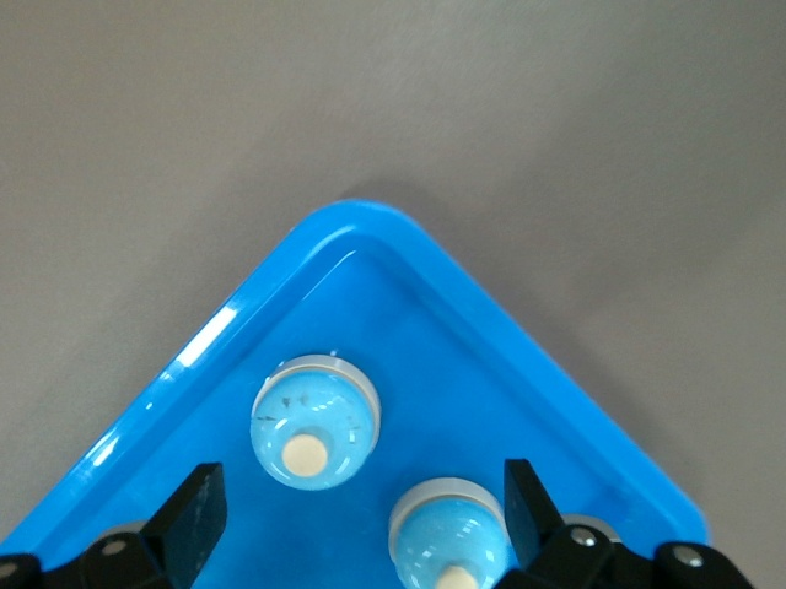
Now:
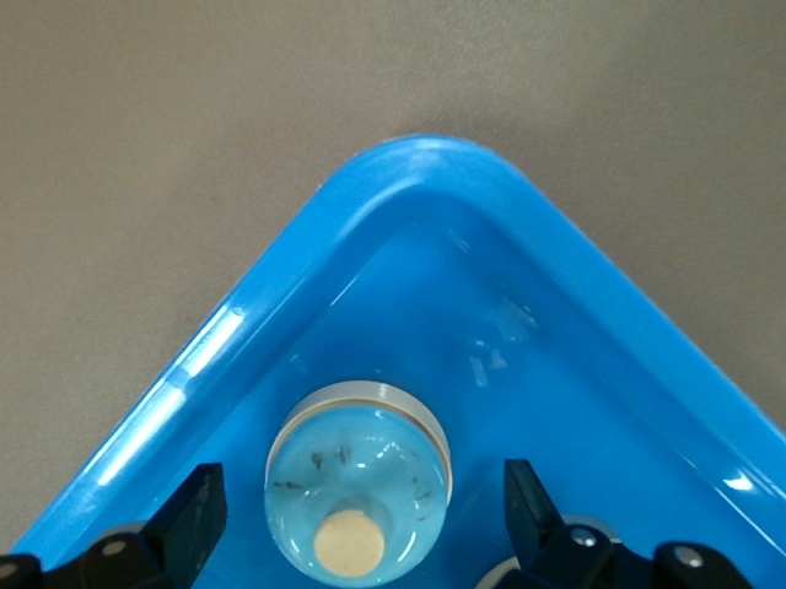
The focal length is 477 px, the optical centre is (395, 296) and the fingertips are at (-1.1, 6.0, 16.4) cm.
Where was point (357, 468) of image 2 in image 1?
[312, 409]
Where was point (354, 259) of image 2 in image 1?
[316, 273]
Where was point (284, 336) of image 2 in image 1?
[268, 322]
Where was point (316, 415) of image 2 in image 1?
[287, 375]
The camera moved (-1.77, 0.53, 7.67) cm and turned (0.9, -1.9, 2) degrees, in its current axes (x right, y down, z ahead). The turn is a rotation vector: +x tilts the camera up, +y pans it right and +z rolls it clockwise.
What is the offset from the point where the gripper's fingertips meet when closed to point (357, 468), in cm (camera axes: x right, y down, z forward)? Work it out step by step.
Match in image 1: (312, 409)
Lens distortion: small
With the camera's turn undone = (312, 409) rotated by (-0.9, 1.9, -2) degrees = (332, 419)
Disparity in y = 419 - 468 = -49 px
Pixels from centre = 419 - 296 = 123 px
Depth = (focal length × move down - pixels from centre × move ahead) / disparity = (477 × 0.53 - 123 × 7.67) / (-49) = (252.81 - 943.41) / (-49) = -690.6 / (-49) = 14.1 cm
Right of the camera = (x - centre x) × depth / focal length = (357 - 395) × 14.1 / 477 = -1.1 cm
Down from the camera = (y - centre y) × depth / focal length = (468 - 296) × 14.1 / 477 = 5.1 cm
Offset = (right, down, depth) - fingertips = (-1.1, 5.1, 14.1) - (-1.1, 6.0, 16.4) = (0.0, -0.9, -2.3) cm
Would closing now pinch that exact spot? maybe
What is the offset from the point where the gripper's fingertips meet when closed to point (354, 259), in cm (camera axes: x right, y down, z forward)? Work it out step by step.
Match in image 1: (316, 273)
Lens distortion: small
With the camera's turn undone = (316, 273) rotated by (-0.9, 1.9, -2) degrees = (332, 283)
Disparity in y = 283 - 259 = 24 px
Pixels from centre = 283 - 296 = -13 px
Depth = (focal length × move down - pixels from centre × move ahead) / disparity = (477 × 0.53 - (-13) × 7.67) / 24 = (252.81 - (-99.71)) / 24 = 352.52 / 24 = 14.7 cm
Right of the camera = (x - centre x) × depth / focal length = (354 - 395) × 14.7 / 477 = -1.3 cm
Down from the camera = (y - centre y) × depth / focal length = (259 - 296) × 14.7 / 477 = -1.1 cm
Offset = (right, down, depth) - fingertips = (-1.3, -1.1, 14.7) - (-1.1, 6.0, 16.4) = (-0.2, -7.1, -1.7) cm
Would closing now pinch that exact spot? no
